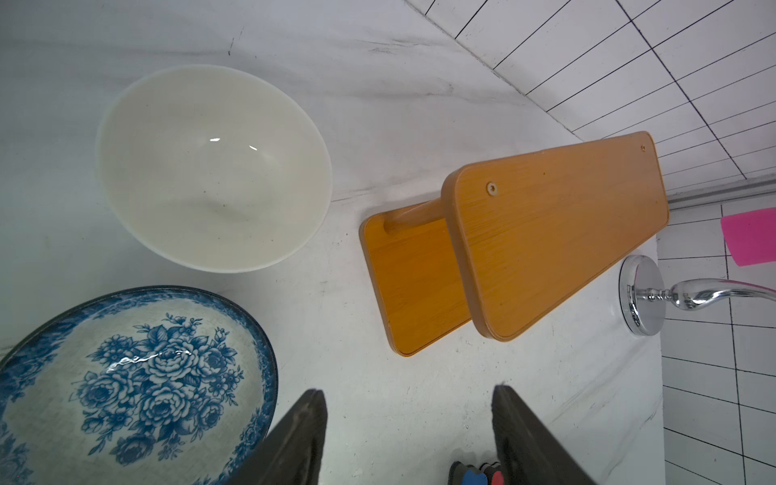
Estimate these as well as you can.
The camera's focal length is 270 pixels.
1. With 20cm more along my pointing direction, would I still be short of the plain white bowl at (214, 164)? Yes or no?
no
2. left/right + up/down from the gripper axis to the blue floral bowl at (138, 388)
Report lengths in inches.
It's 6.5in to the left and 2.5in down.
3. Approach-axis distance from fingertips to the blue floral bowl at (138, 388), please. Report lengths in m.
I'd say 0.052m.
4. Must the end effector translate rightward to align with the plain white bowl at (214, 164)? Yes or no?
no
